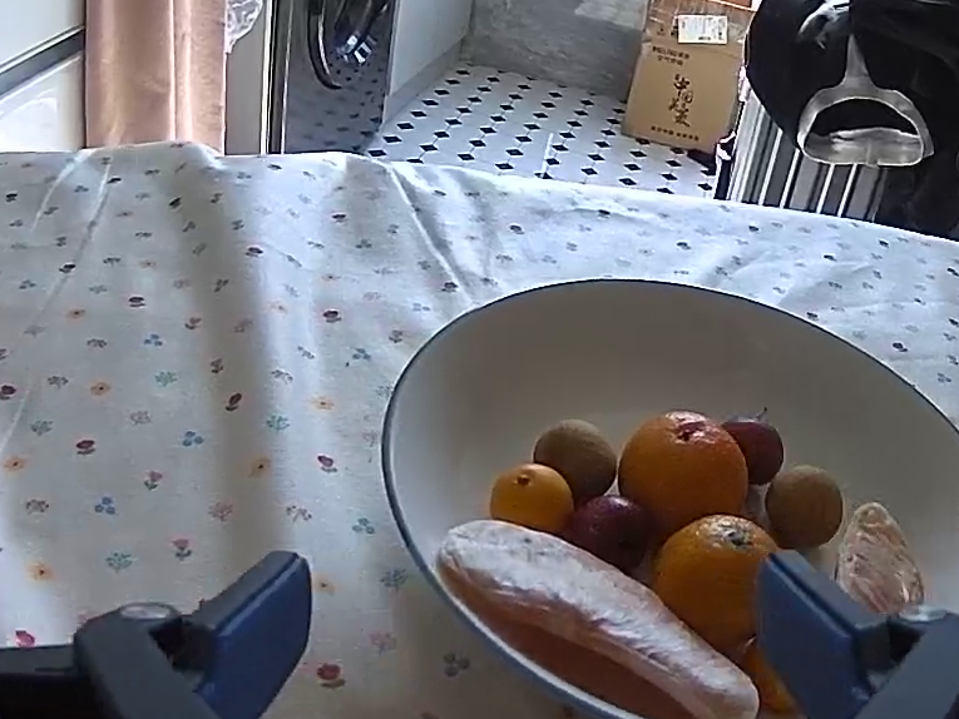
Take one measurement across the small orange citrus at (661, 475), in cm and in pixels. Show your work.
Real span ≈ 4.0 cm
Edge pixels: (619, 490), (739, 450)
Span in the image = √((739 − 619)² + (490 − 450)²) = 126 px
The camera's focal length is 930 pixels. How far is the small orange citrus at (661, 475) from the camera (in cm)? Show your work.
Depth = focal length × real span ÷ span in the image = 930 × 4.0 ÷ 126 = 29.5 cm
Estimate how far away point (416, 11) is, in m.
2.26
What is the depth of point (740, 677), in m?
0.22
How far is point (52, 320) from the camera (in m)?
0.34
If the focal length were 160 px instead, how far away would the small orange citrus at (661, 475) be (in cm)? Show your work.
Depth = focal length × real span ÷ span in the image = 160 × 4.0 ÷ 126 = 5.1 cm
